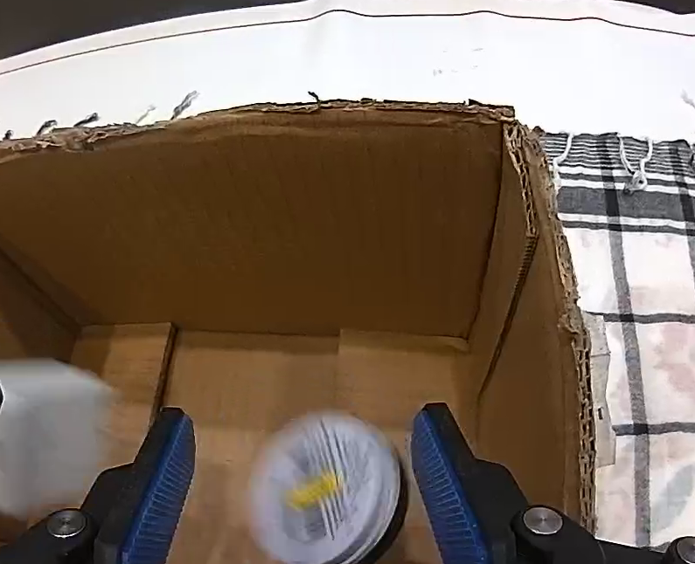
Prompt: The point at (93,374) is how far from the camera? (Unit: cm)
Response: Close to 27 cm.

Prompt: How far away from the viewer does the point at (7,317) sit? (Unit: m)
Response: Approximately 0.23 m.

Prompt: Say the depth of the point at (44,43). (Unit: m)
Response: It's roughly 0.50 m from the lens.

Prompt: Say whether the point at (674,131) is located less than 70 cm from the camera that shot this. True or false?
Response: True.

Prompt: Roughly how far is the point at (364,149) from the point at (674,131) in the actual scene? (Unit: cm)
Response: Just about 29 cm.

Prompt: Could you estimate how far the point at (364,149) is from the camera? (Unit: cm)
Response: Roughly 16 cm from the viewpoint.

